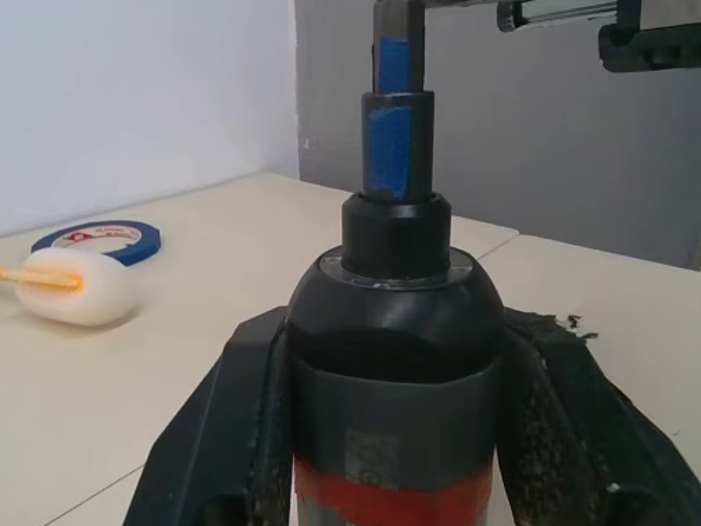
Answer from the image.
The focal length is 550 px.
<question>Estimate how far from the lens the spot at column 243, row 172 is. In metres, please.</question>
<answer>0.79</answer>
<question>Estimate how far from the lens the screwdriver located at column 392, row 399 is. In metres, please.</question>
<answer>0.07</answer>
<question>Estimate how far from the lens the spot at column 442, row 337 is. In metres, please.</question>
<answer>0.07</answer>
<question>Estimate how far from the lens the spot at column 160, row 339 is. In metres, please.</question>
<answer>0.36</answer>
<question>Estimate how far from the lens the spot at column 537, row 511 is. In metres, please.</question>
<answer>0.07</answer>
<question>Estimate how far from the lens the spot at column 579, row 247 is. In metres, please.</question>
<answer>0.53</answer>
